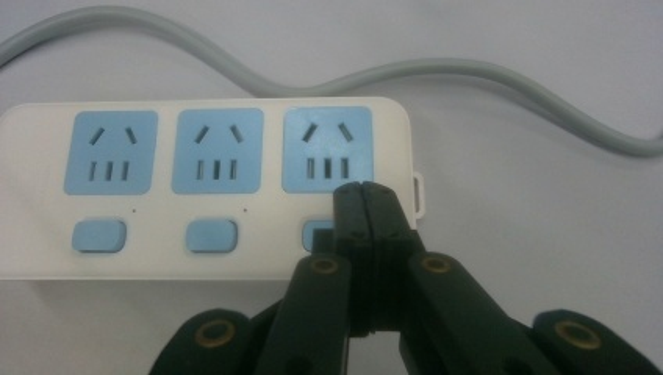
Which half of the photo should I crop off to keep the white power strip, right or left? Right.
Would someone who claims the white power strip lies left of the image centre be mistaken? No.
